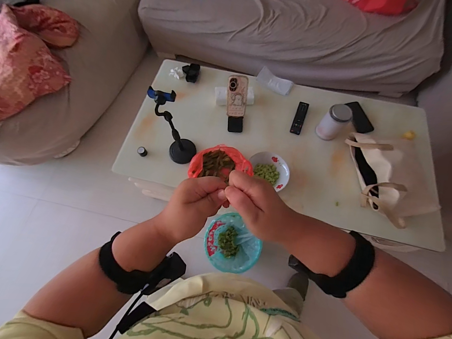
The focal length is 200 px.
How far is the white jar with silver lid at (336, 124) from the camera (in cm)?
83.0
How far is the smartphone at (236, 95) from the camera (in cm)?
82.9
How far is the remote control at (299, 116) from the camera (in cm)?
92.0
